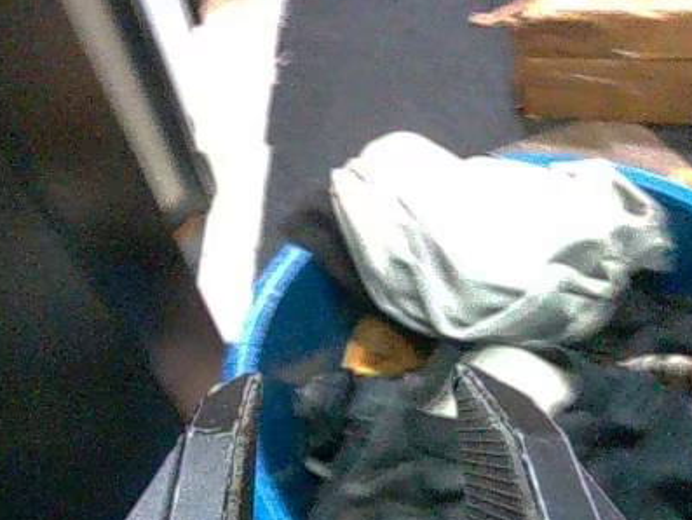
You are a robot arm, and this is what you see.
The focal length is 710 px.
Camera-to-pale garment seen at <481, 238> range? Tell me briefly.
14.9 in from the camera.
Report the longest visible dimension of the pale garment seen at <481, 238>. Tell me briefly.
Around 7.7 in long.
